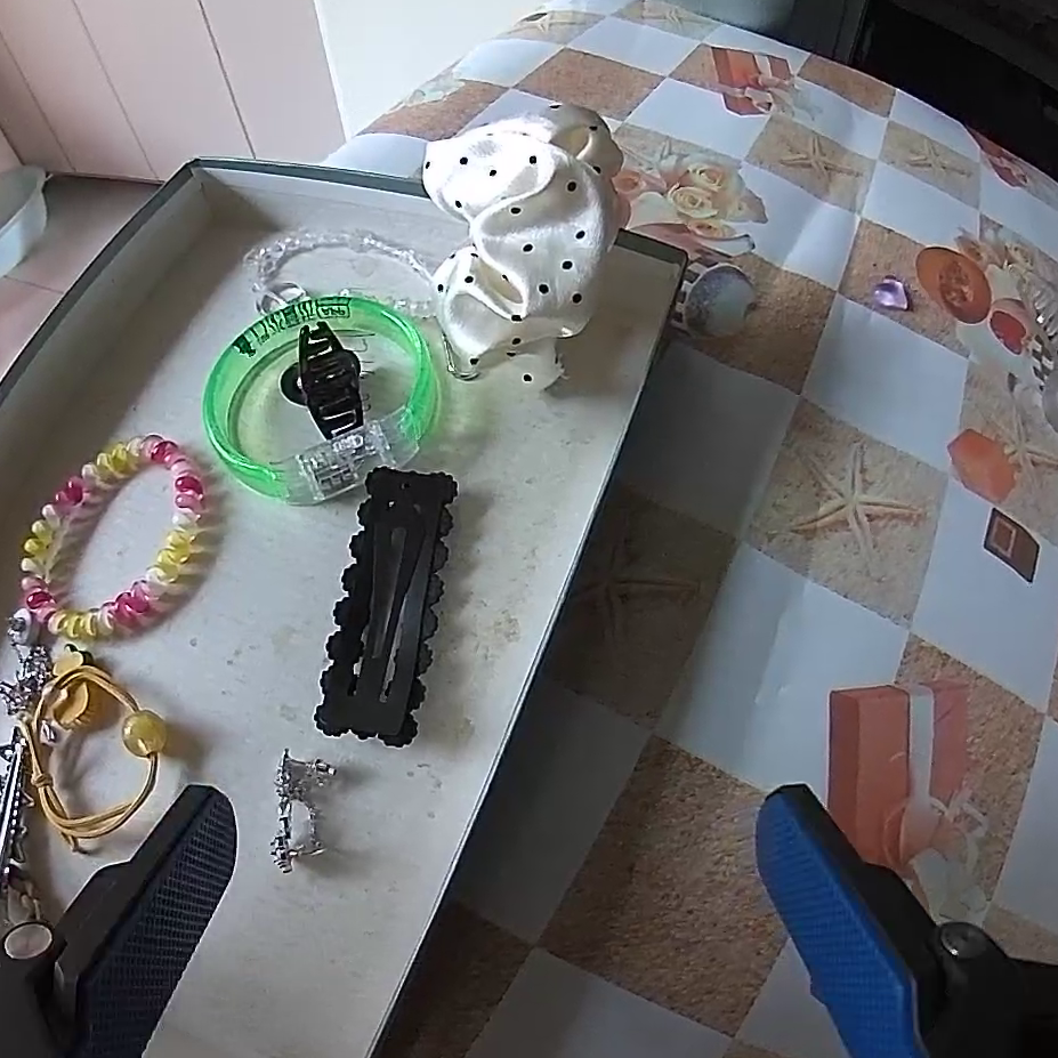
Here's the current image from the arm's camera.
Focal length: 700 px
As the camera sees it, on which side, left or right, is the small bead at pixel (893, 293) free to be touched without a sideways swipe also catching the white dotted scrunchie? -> right
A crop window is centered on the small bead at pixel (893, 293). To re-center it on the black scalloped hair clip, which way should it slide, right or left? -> left
